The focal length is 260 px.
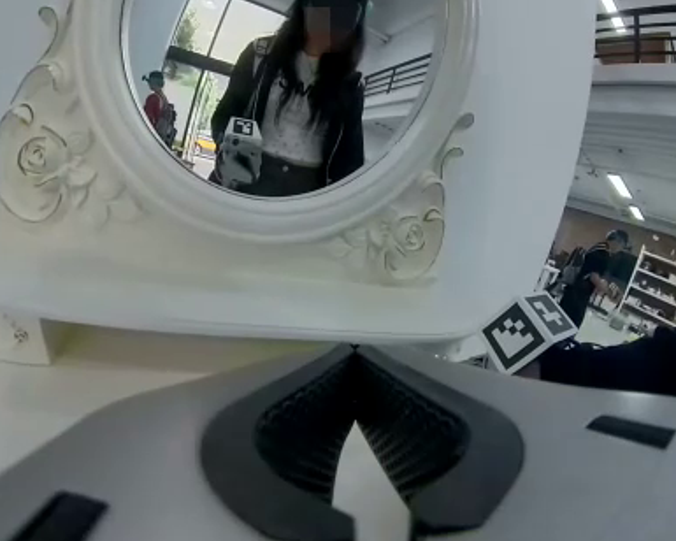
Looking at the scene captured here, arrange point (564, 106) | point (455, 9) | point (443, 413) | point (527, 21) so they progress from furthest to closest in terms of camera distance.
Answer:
point (564, 106) > point (527, 21) > point (455, 9) > point (443, 413)

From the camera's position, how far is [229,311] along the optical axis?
0.270 meters

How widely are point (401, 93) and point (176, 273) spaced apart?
40.5cm

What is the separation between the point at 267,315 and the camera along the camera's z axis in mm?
287

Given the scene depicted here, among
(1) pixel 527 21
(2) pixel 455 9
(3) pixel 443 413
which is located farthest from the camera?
(1) pixel 527 21

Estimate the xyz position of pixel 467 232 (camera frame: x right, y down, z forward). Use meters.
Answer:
(0.258, -0.068, 0.486)

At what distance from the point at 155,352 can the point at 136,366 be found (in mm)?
30

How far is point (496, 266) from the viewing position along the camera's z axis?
1.919ft

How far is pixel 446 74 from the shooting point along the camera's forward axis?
1.038ft

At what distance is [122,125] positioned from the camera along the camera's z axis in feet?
0.700

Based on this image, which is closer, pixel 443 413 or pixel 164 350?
pixel 443 413

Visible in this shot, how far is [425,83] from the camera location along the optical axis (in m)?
0.337

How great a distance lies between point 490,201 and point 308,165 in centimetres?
38.4

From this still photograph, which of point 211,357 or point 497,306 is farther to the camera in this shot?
point 497,306

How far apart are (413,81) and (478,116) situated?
14.2cm

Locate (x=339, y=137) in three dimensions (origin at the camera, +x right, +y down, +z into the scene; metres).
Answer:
(0.000, -0.188, 0.344)

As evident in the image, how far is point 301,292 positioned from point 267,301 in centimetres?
6.1

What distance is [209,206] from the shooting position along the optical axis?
0.288 metres

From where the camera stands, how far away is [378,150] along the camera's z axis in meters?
0.359

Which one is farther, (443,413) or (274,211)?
(274,211)

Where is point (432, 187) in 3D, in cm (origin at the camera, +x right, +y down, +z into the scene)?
(15.2, -13.0, 39.0)

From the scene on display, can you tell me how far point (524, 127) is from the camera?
1.440 feet

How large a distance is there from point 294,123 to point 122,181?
0.224m
